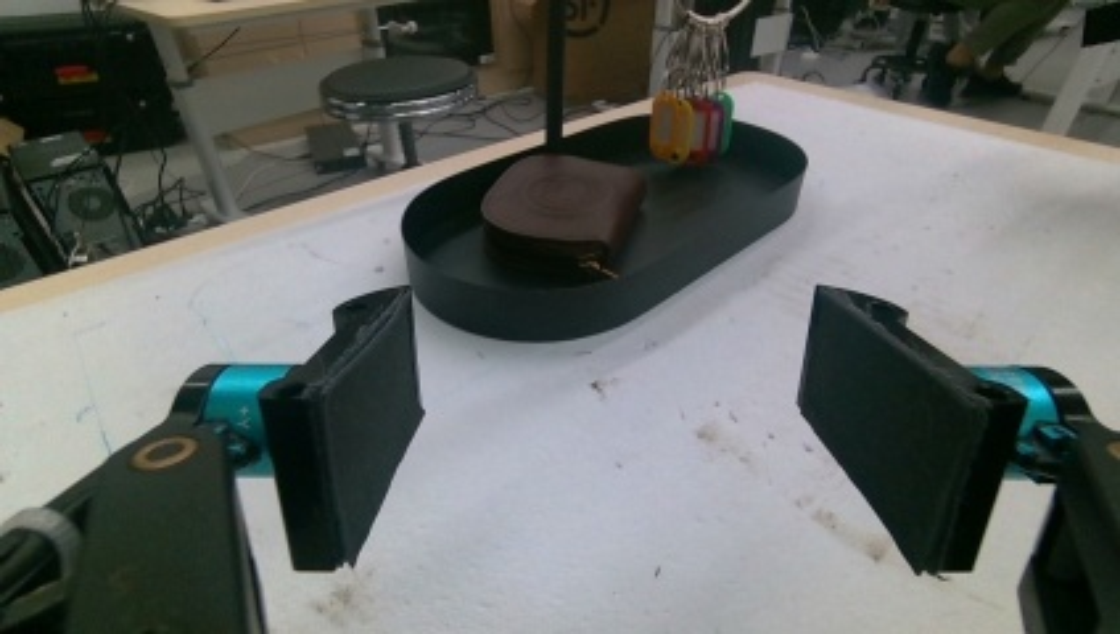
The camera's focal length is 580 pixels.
Measured side to side, is the brown pouch larger than 20 cm?
(A) No
(B) Yes
=> (A) No
